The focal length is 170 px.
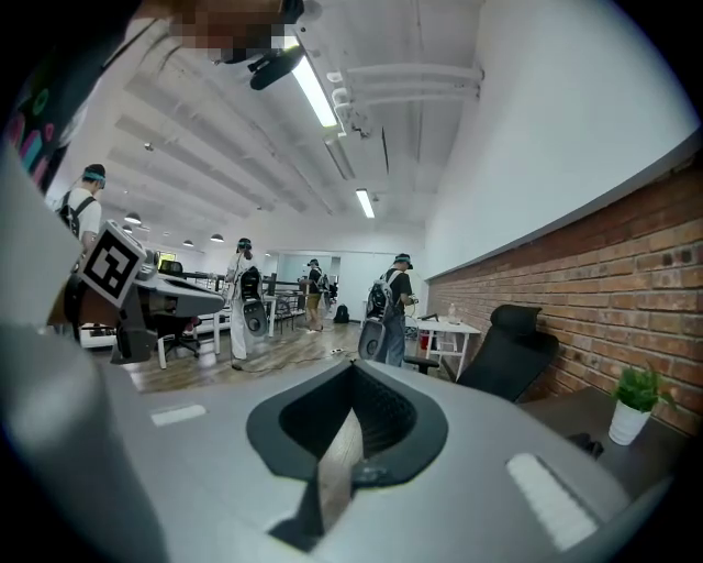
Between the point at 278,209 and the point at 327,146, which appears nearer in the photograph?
the point at 327,146

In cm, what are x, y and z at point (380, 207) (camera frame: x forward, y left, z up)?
(379.3, -61.9, 172.8)

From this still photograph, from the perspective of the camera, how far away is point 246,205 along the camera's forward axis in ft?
13.081

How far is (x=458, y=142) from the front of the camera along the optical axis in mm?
1422

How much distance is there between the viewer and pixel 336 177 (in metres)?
3.048

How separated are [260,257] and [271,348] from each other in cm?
326.7

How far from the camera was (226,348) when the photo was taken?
73.66 inches

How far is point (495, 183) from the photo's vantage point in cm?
86.6

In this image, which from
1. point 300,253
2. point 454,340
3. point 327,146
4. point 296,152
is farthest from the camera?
point 300,253

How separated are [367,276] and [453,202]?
9.129 feet

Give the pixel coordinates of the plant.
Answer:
(635, 400)

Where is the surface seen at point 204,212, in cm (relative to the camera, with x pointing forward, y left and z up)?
(367.3, 437.3, 193.1)

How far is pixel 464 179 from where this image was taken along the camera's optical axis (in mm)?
1441

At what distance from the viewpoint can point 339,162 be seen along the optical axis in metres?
2.068

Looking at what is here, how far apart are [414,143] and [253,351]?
3605 mm

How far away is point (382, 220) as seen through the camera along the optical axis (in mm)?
4280

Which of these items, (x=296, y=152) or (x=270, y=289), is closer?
(x=296, y=152)

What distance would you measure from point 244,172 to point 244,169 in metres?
0.229
